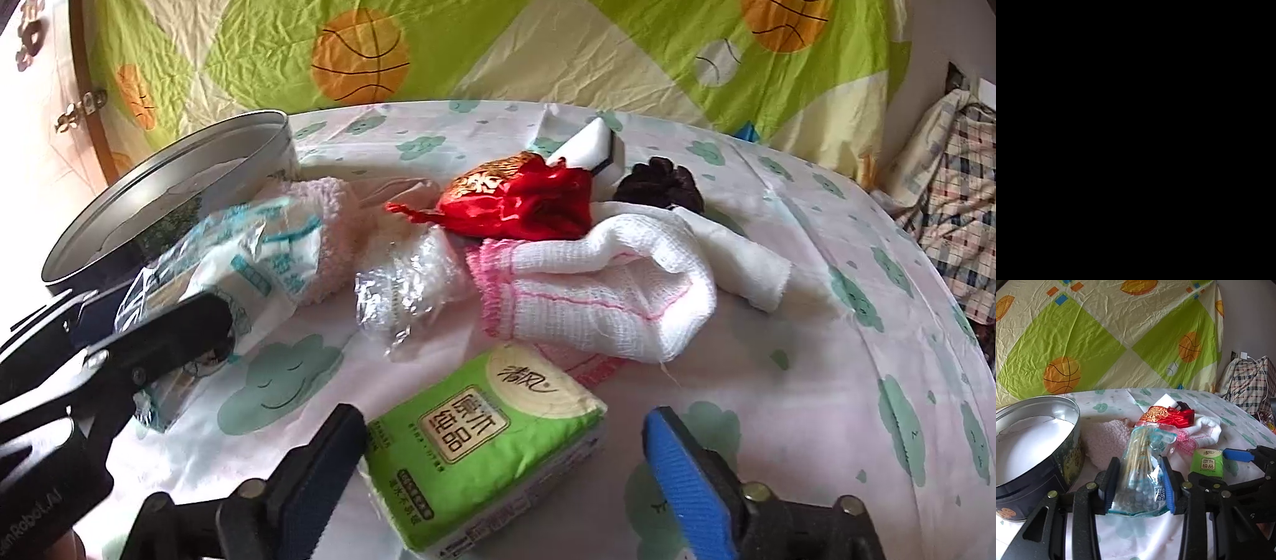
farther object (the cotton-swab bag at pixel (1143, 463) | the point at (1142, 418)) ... the point at (1142, 418)
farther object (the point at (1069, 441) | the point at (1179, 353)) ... the point at (1179, 353)
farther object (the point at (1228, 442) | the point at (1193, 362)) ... the point at (1193, 362)
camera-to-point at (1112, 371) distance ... 47.9 centimeters
